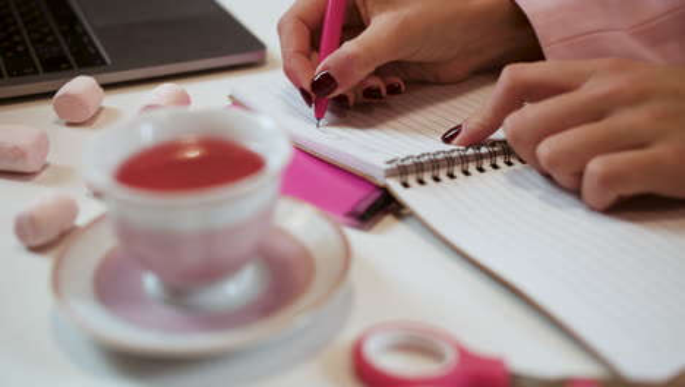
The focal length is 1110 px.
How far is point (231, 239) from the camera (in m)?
0.489
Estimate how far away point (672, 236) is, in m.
0.591
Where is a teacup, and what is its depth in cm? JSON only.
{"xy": [189, 198], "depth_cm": 47.1}
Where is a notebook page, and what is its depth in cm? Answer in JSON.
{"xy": [368, 120], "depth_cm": 71.2}
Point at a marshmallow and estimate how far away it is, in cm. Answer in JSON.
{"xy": [46, 220], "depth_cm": 57.4}
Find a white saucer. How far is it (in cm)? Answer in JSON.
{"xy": [202, 333], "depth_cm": 48.8}
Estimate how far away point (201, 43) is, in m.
0.841
